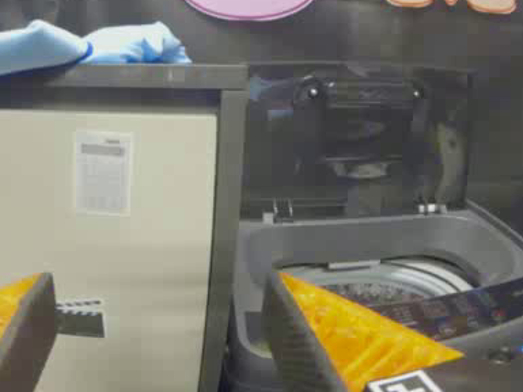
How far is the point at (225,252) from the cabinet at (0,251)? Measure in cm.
14.9

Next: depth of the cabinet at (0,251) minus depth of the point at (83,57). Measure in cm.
4.0

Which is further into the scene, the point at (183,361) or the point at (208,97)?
point at (183,361)

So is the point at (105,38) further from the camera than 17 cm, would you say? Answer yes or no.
Yes

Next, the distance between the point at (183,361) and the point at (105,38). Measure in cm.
27.6

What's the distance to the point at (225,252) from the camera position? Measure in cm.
29.3

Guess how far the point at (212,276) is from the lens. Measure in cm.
29.8

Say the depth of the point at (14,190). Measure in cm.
24.4

